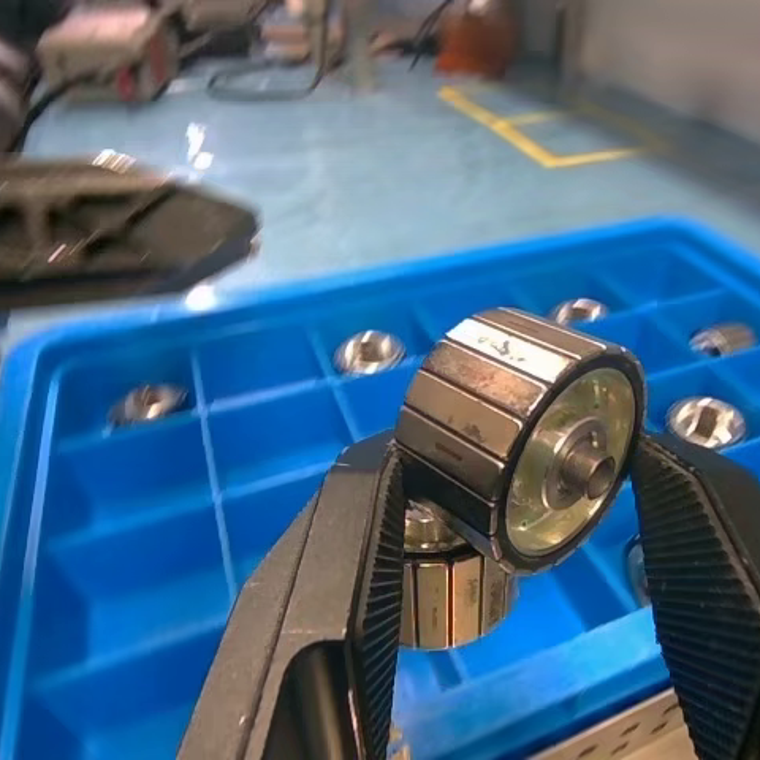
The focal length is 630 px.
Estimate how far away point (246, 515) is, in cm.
22.9
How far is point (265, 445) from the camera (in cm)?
27.6
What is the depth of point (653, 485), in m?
0.09
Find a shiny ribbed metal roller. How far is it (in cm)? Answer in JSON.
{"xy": [523, 412], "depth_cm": 8.2}
